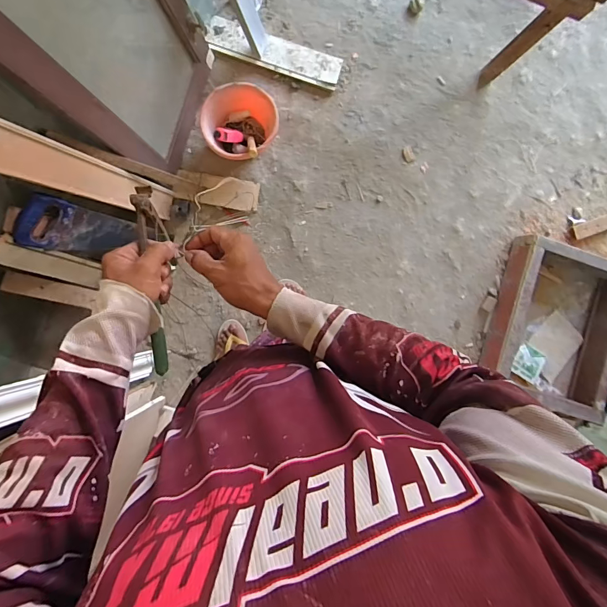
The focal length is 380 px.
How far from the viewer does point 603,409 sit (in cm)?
141.2

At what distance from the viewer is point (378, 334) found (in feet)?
1.38

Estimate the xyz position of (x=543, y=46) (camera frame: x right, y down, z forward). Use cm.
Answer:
(94.1, -101.1, 138.5)

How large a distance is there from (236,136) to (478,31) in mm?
1019

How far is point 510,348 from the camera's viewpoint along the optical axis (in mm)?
1374

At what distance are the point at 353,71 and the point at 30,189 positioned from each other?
1.12 m

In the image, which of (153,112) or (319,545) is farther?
(153,112)

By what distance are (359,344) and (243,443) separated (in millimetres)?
169

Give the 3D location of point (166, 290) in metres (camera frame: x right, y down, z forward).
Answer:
(-0.156, -0.016, 0.435)

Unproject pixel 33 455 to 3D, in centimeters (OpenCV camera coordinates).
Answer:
(-22.8, 12.6, 33.5)

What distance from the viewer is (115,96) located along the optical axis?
94.8 cm

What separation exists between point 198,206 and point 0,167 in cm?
60.4

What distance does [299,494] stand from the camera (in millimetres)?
226

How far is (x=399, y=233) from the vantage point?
1396 mm

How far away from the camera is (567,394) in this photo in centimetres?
150.1

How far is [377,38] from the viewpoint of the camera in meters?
1.32

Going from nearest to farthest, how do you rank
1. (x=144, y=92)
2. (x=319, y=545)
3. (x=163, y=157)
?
(x=319, y=545), (x=144, y=92), (x=163, y=157)

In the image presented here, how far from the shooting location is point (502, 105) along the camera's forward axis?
1.39 m

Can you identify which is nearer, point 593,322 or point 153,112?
point 153,112

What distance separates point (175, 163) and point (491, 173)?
3.885 ft

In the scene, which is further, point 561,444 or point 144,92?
point 144,92

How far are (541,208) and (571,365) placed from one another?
25.11 inches

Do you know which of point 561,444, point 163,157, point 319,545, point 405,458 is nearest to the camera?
point 319,545
